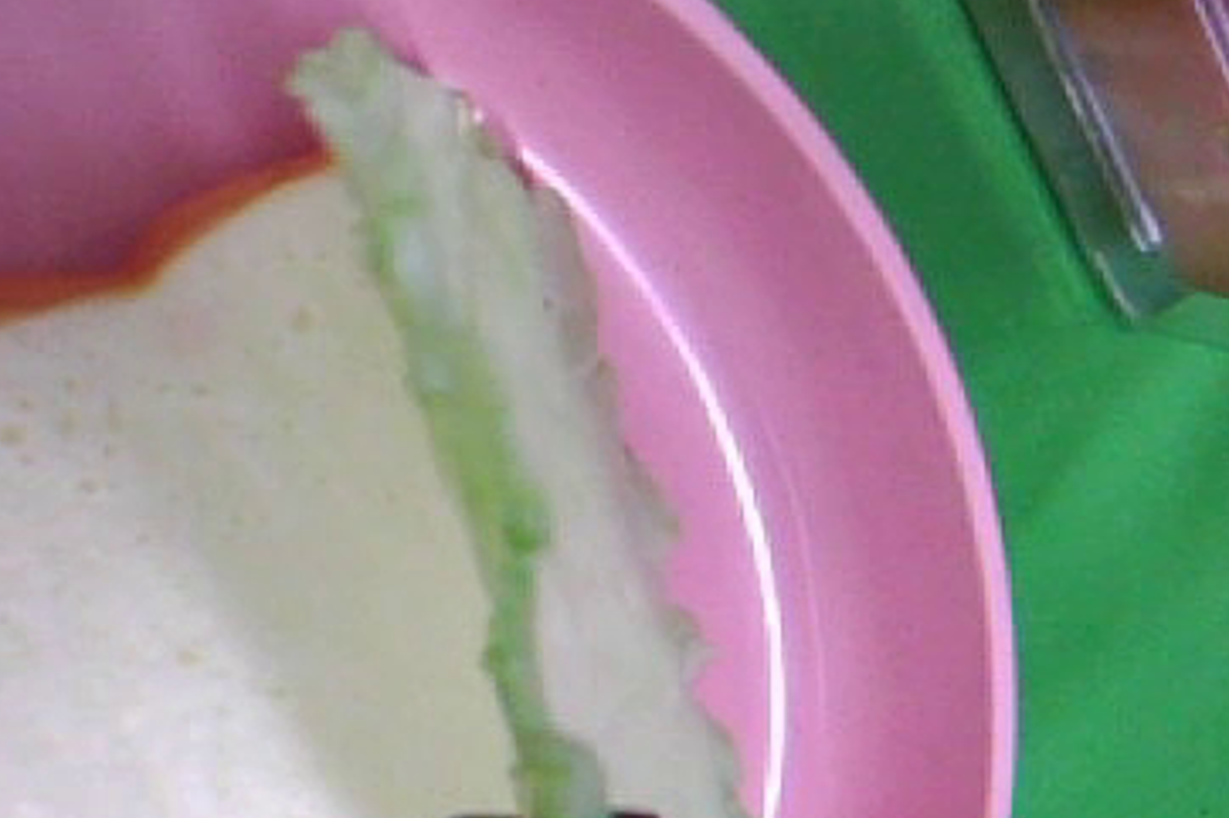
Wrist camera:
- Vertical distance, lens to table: 7.3 inches
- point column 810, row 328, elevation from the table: 0.9 inches
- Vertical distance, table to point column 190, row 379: 1.1 inches
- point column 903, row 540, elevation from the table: 0.9 inches
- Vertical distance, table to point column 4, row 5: 0.6 inches
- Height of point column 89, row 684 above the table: 1.1 inches
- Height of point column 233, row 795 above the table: 1.1 inches
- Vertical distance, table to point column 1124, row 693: 0.0 inches
